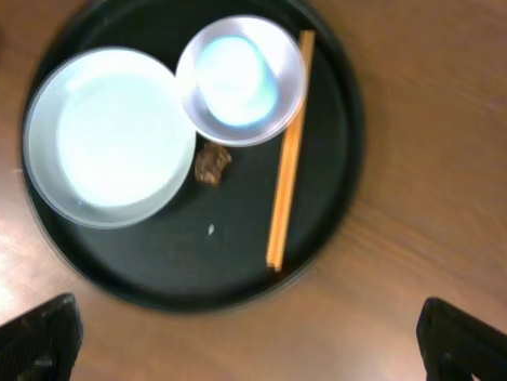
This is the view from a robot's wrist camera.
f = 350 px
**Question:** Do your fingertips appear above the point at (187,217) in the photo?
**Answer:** No.

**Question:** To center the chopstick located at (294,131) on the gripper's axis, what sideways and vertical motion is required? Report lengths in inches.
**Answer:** Right 1.9 in; down 1.1 in.

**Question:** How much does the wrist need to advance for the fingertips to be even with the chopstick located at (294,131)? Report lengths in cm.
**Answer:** About 27.5 cm.

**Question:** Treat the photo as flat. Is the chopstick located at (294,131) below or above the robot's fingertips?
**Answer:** Above.

